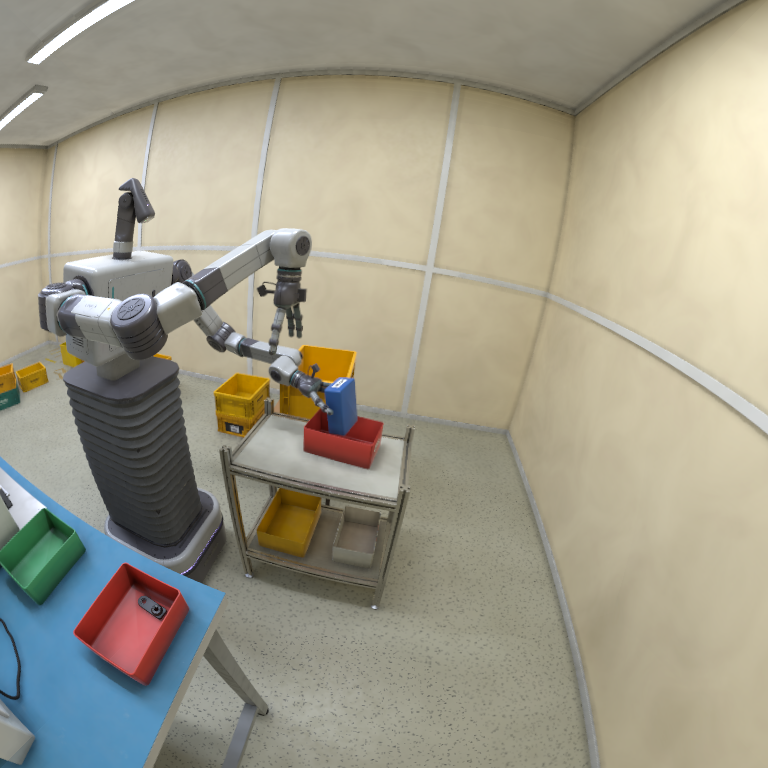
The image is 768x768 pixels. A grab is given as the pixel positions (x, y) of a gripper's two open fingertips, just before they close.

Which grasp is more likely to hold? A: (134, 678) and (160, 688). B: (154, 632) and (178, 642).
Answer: B

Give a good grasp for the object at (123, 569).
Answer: [[154, 600], [169, 579]]

